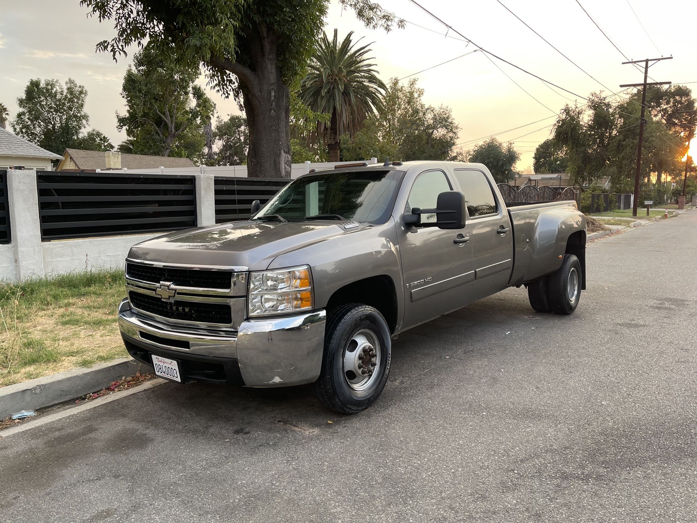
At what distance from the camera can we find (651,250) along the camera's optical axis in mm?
15172

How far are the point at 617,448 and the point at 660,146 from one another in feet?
152

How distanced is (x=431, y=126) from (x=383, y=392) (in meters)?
40.8

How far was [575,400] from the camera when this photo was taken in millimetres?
4301

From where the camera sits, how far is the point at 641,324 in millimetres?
6699

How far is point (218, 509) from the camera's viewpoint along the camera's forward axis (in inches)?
113

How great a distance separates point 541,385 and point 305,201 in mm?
2718

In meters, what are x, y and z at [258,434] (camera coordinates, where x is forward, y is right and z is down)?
(3.78, -0.64, 1.22)

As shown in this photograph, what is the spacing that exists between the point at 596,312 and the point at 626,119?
138ft

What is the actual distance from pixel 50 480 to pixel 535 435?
3.11 meters

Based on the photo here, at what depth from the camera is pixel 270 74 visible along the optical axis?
11758 millimetres

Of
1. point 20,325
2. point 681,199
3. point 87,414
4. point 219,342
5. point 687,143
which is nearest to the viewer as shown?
point 219,342

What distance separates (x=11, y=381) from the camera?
4.45m

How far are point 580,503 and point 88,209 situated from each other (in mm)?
8341

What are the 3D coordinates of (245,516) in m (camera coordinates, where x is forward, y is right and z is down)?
(2.79, -0.54, 1.33)

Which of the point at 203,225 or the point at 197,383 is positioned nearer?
the point at 197,383

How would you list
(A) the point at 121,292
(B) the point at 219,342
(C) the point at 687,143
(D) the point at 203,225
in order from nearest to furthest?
(B) the point at 219,342
(A) the point at 121,292
(D) the point at 203,225
(C) the point at 687,143

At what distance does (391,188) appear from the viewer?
15.5ft

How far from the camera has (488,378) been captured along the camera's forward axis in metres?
4.85

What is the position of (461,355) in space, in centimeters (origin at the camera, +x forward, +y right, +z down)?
(551, 116, 97)

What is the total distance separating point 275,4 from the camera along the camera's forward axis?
11.1m

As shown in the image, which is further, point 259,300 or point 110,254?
point 110,254

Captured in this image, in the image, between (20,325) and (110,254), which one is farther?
(110,254)
